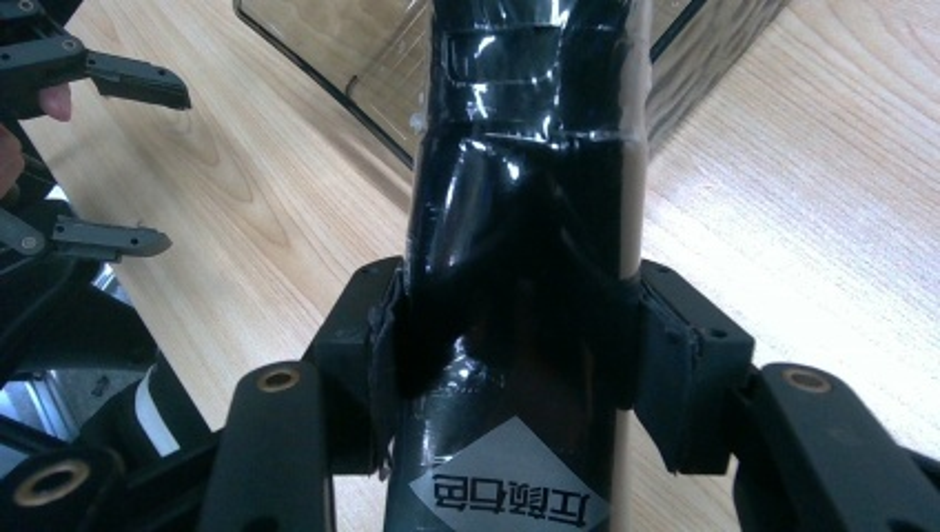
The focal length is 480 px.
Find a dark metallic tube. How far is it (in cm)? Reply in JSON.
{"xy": [517, 373], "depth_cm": 7.6}
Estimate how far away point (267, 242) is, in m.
0.26
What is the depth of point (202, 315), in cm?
26.8
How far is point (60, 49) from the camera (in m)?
0.20
